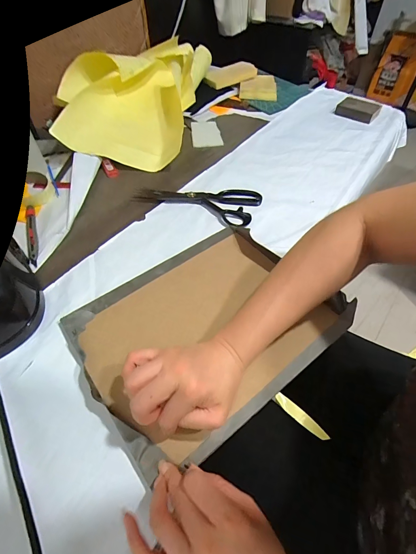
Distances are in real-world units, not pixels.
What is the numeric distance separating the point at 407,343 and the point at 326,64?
1311 millimetres

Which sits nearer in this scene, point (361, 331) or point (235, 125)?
point (235, 125)

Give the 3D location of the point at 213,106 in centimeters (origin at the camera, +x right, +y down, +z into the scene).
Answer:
(1.4, -48.1, 83.3)

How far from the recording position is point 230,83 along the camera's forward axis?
90.4cm

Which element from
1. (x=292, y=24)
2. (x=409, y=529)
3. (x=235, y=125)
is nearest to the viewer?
(x=409, y=529)

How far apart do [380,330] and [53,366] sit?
4.218ft

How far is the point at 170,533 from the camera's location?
0.227 meters

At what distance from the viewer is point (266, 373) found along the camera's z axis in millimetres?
355

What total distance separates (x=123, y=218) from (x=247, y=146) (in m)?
0.346

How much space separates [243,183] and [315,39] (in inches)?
42.23

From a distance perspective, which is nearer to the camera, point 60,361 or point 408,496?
point 408,496

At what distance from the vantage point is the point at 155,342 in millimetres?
378

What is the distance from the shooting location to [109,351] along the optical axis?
0.372m

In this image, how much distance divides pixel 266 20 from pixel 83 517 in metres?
1.488

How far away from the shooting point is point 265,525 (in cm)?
24.8

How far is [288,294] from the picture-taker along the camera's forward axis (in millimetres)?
334

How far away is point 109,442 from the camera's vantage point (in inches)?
12.64

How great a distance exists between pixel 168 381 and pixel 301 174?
20.78 inches

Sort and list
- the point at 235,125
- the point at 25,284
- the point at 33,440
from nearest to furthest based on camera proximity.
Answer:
the point at 33,440
the point at 25,284
the point at 235,125

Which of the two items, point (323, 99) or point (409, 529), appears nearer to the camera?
point (409, 529)

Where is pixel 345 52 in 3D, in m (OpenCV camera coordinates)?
(0.660, -1.076, 1.416)

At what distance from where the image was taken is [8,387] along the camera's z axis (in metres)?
0.354

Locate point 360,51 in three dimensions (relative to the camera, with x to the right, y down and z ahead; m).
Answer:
(0.734, -1.086, 1.419)
